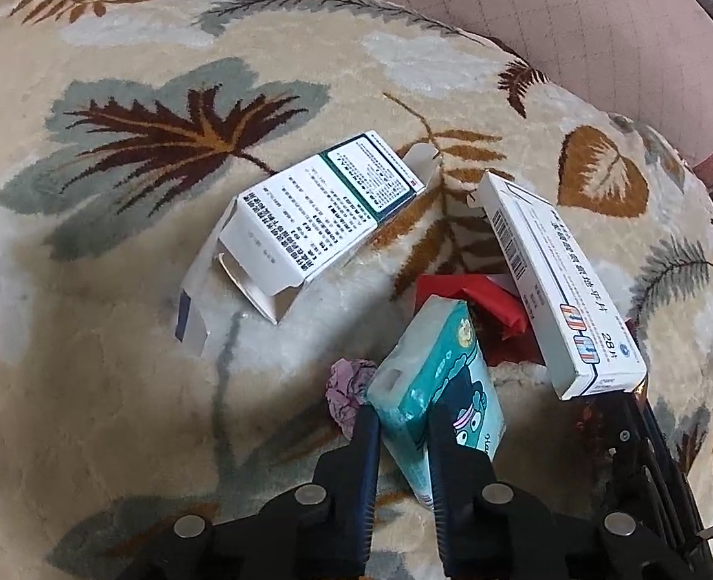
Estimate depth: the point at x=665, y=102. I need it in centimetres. 34.8
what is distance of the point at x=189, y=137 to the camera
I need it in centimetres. 17.0
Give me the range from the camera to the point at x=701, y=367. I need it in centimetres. 24.4
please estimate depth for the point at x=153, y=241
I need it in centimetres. 14.6
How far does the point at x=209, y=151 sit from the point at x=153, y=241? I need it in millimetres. 53
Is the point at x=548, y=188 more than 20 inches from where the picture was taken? no
